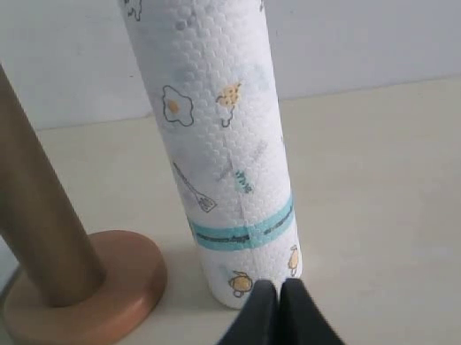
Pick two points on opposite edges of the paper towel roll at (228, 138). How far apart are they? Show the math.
Actual span ~ 7.6 cm
Edge pixels: (169, 157), (280, 123)
Span in pixels = sqrt((280 - 169)**2 + (157 - 123)**2) = 116 px
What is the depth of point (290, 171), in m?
0.511
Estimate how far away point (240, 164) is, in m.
0.276
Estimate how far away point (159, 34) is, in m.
0.232
